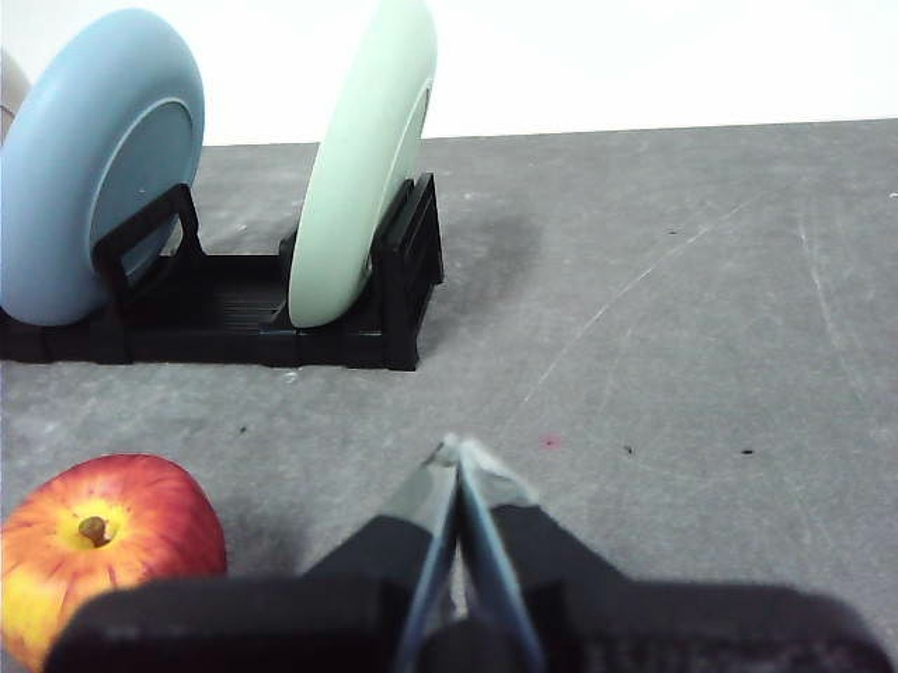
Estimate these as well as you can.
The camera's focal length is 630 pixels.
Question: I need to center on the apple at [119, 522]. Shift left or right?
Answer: left

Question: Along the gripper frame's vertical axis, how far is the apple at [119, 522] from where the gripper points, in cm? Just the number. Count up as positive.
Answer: -5.7

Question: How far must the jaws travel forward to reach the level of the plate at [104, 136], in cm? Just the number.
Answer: 22.0

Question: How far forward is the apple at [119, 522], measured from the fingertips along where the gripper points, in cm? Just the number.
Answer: 5.3

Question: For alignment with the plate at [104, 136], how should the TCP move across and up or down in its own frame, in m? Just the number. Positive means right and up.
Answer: -0.179, 0.050

